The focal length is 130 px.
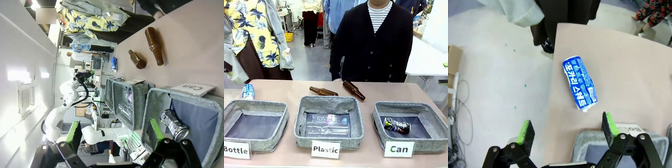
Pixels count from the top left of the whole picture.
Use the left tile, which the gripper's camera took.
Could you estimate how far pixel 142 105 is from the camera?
0.52m

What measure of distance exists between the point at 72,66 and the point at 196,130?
5636mm

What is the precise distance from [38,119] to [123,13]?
12.914 feet

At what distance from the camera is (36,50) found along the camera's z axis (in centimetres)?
315.4

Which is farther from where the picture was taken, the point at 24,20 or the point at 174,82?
the point at 24,20

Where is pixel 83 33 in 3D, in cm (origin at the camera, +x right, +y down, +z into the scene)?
(-30.8, -56.9, 123.2)

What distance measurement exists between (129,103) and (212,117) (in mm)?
463

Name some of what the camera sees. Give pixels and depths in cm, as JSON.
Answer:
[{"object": "black can", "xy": [174, 123], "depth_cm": 34.2}]

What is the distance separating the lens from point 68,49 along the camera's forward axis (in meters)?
5.42

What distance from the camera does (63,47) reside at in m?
5.34

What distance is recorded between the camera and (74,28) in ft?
3.69

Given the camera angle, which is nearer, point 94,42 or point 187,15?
point 187,15

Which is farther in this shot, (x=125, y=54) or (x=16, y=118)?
(x=16, y=118)

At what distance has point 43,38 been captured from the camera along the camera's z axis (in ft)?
11.68

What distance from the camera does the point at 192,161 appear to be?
0.219 feet

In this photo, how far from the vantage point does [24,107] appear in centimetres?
256.9

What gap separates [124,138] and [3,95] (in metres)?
2.24

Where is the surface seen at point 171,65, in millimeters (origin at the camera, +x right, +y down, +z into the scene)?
(222, -79, 433)
